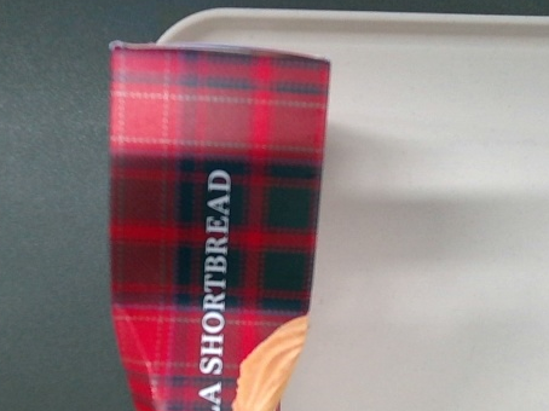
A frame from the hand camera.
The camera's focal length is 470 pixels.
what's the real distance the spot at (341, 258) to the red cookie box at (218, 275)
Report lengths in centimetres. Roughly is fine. 13cm
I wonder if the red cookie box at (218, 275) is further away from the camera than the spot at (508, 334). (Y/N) N
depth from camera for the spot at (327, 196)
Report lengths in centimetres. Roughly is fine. 21cm
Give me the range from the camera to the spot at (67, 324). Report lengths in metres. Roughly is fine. 0.20m
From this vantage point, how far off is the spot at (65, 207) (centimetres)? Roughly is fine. 20cm
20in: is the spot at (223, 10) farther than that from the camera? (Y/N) N
